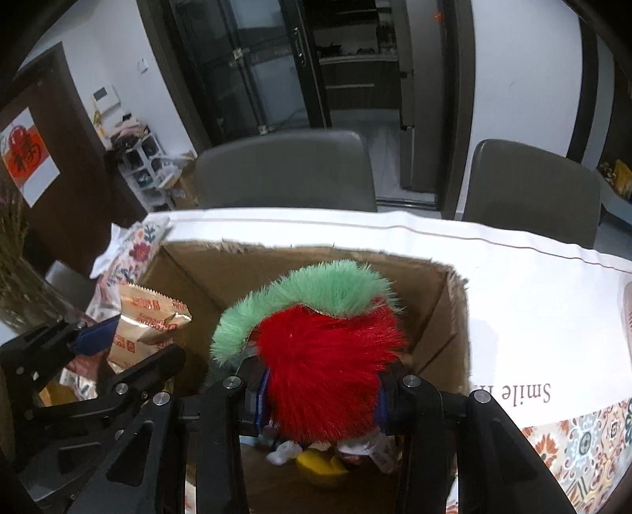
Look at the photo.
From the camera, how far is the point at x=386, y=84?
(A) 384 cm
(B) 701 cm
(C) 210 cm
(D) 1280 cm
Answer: C
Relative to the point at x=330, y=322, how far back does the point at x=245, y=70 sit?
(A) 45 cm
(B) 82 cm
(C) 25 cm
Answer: B
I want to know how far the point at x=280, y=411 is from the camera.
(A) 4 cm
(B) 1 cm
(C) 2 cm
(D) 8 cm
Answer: D
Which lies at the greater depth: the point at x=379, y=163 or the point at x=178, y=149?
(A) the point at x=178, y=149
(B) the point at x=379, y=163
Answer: B
